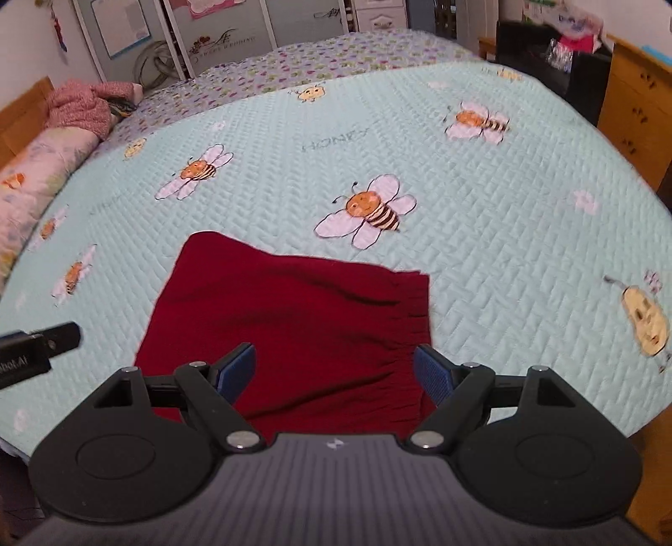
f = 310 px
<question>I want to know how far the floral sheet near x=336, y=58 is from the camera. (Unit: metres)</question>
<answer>Roughly 0.897m.</answer>
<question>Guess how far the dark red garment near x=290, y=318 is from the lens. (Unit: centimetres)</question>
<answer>Depth: 27.9cm.</answer>
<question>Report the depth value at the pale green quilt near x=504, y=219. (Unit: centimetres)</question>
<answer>Maybe 34.4cm.</answer>
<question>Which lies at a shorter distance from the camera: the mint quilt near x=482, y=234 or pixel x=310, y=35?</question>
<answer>The closer one is the mint quilt near x=482, y=234.</answer>
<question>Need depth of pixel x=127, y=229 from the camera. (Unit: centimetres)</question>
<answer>Roughly 48.1cm.</answer>
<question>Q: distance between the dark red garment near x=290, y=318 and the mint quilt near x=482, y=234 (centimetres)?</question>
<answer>They're about 23.5cm apart.</answer>
